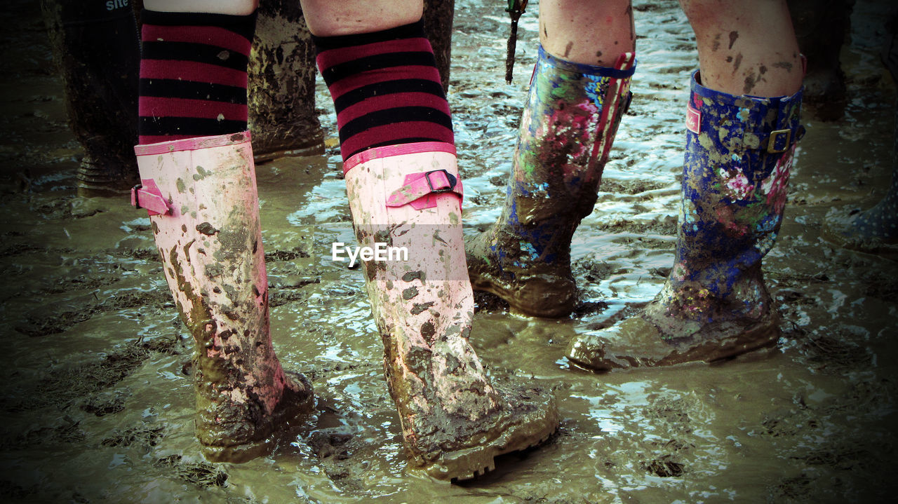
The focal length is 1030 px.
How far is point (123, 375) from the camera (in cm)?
130.2
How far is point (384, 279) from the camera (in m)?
1.068
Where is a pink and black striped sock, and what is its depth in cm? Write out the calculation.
Position in the image: (384, 89)
Edges: (313, 37), (451, 143)
Size in pixels = √((451 − 313)² + (143 − 37)²) = 174 px
True size ≈ 18.2 cm
Depth = focal length × true size ÷ size in pixels = 1030 × 18.2 ÷ 174 = 107.7 cm
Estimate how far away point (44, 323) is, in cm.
144.4
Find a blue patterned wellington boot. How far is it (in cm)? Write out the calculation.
Position in the image: (713, 238)
Edges: (664, 365), (769, 99)
Size in pixels = √((769 − 664)² + (365 − 99)²) = 286 px
True size ≈ 37.1 cm
Depth = focal length × true size ÷ size in pixels = 1030 × 37.1 ÷ 286 = 133.6 cm
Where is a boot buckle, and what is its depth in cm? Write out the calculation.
Position in the image: (425, 188)
Edges: (387, 200), (460, 180)
Size in pixels = √((460 − 387)² + (200 − 180)²) = 76 px
True size ≈ 7.7 cm
Depth = focal length × true size ÷ size in pixels = 1030 × 7.7 ÷ 76 = 104.4 cm
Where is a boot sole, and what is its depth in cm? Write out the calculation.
Position in the image: (504, 440)
Edges: (436, 478), (555, 408)
Size in pixels = √((555 − 436)² + (478 − 408)²) = 138 px
True size ≈ 14.7 cm
Depth = focal length × true size ÷ size in pixels = 1030 × 14.7 ÷ 138 = 109.7 cm
